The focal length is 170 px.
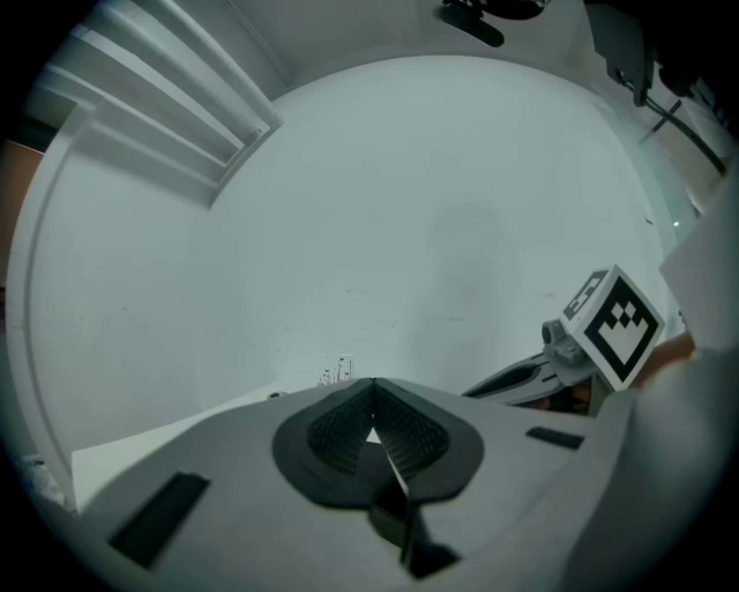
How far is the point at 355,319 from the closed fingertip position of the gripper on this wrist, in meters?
0.372

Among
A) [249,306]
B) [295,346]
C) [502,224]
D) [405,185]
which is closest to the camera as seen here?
[502,224]

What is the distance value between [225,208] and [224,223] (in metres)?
0.101

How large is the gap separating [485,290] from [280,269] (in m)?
0.630

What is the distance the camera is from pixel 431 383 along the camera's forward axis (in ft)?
1.347

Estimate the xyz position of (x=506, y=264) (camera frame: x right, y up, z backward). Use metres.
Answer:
(0.345, 0.078, -0.381)

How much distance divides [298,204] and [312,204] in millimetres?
64

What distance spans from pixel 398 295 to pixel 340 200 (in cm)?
36.0

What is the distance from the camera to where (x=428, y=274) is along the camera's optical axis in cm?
43.4

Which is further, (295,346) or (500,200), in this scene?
(295,346)

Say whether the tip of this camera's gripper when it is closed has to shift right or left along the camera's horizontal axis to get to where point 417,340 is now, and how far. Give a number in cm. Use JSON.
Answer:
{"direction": "right", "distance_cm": 10.7}

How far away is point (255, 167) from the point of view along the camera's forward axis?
67.6 centimetres

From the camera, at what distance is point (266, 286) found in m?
0.571

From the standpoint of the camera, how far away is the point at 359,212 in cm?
49.8

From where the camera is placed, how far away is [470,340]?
0.393 meters

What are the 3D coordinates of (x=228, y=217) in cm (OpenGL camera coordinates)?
(-72.5, 38.7, -68.8)

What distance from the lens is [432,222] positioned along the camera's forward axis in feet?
1.443

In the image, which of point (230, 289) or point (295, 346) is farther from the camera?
point (230, 289)

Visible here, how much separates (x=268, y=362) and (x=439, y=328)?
22.66 inches

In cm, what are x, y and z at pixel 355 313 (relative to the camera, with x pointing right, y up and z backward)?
(-4.8, -5.4, -47.9)

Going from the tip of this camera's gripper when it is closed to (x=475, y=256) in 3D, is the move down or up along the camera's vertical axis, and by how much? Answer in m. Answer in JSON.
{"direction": "up", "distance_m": 0.152}

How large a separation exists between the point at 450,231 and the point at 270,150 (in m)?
0.947

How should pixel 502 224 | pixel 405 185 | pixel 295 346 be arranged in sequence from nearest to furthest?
1. pixel 502 224
2. pixel 405 185
3. pixel 295 346

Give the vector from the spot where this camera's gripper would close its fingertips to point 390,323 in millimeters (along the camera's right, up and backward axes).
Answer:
(41, -22, -342)

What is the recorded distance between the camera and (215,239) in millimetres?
702

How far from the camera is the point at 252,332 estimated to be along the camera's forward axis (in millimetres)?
575
